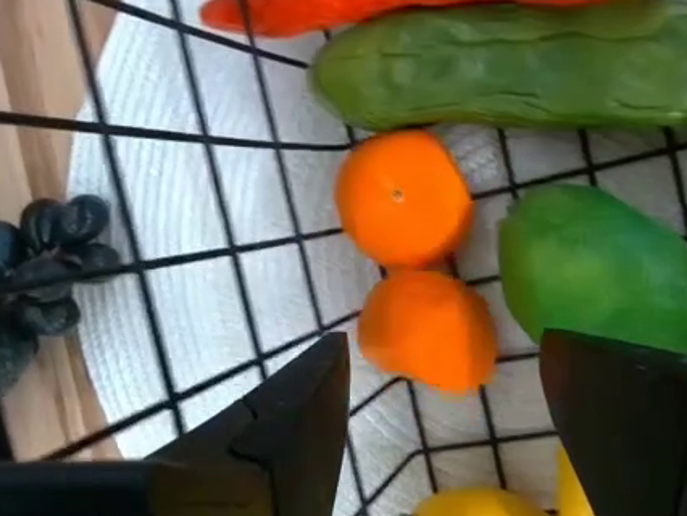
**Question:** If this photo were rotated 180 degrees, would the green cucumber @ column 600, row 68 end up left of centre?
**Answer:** Yes.

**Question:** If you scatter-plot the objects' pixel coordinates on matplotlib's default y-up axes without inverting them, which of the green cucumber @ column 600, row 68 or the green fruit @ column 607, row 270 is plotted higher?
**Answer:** The green fruit.

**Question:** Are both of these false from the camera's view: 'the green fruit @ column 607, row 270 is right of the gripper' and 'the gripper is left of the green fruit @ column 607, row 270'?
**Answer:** No.

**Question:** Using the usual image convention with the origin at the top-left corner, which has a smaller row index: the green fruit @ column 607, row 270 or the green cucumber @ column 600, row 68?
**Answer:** The green cucumber.

